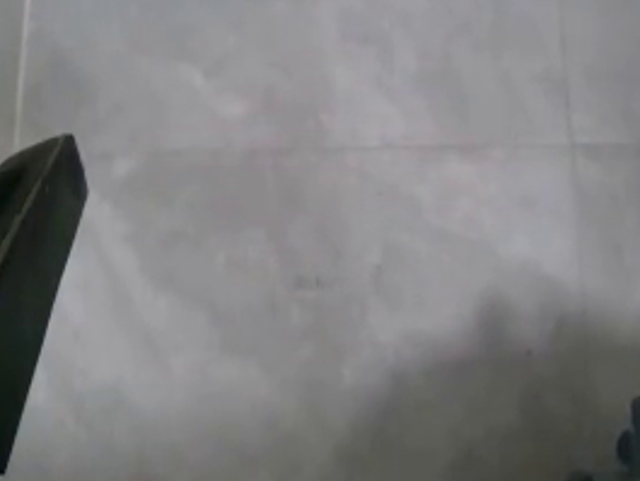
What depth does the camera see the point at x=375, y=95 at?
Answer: 76.6 cm.
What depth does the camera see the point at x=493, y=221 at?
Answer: 74.2 cm.
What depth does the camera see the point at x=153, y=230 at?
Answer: 75.6 cm.
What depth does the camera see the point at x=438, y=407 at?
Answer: 72.0 cm.
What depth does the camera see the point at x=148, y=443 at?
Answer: 72.6 cm.
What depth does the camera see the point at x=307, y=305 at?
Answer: 73.8 cm.
